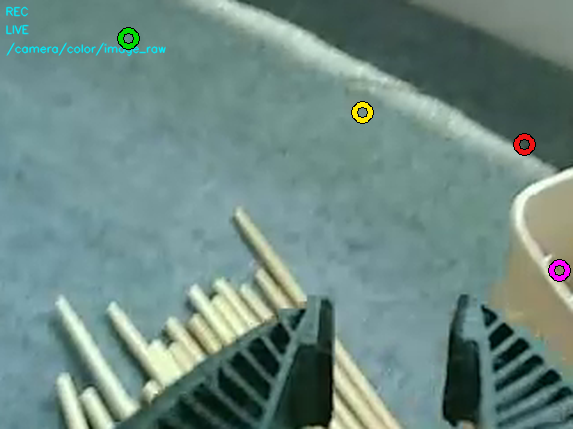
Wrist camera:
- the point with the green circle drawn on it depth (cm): 51.7
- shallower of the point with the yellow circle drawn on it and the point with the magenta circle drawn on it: point with the magenta circle drawn on it
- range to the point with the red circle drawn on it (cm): 45.6
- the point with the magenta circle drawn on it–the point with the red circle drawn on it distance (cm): 22.5
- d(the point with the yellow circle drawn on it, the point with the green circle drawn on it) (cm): 16.0
